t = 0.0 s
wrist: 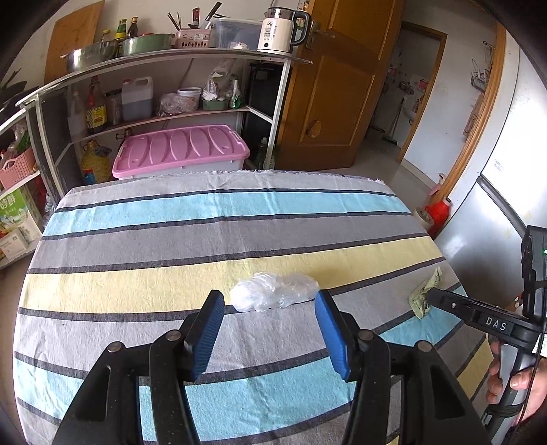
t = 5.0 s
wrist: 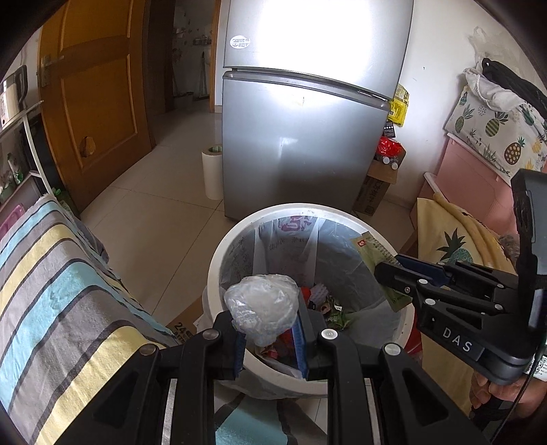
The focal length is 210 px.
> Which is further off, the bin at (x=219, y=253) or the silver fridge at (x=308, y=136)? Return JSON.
{"estimate": "silver fridge"}
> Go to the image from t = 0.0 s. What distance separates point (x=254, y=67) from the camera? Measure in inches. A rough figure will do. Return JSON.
{"estimate_in": 36}
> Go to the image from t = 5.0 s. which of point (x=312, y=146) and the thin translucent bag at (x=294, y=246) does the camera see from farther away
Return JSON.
{"estimate": "point (x=312, y=146)"}
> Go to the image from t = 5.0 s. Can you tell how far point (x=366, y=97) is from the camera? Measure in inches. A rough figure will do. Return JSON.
{"estimate_in": 17}
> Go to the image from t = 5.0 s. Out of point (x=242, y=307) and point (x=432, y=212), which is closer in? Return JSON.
{"estimate": "point (x=242, y=307)"}
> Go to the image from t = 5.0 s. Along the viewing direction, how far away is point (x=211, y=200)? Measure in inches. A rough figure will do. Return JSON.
{"estimate_in": 40}
